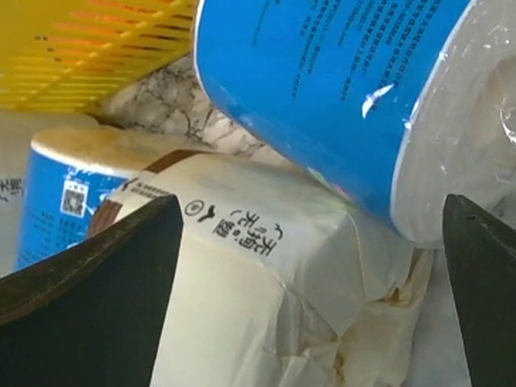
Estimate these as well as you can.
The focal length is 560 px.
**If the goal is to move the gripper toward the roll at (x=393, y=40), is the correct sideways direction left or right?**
right

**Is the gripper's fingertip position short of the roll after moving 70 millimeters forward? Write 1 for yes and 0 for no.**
0

